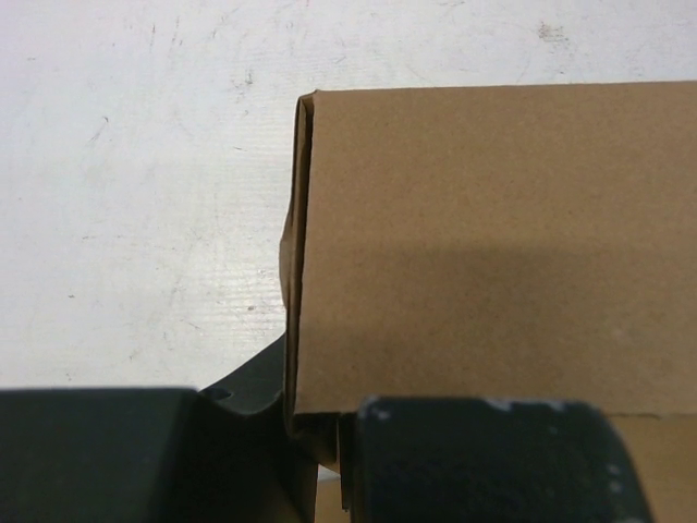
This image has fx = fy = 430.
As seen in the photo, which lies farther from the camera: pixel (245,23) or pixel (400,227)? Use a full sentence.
Of the pair pixel (245,23) and pixel (400,227), the one farther out is pixel (245,23).
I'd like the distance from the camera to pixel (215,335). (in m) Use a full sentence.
Pixel (215,335) has a depth from the camera of 0.245 metres.
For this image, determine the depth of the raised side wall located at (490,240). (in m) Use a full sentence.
The camera sees the raised side wall located at (490,240) at a depth of 0.069 metres.
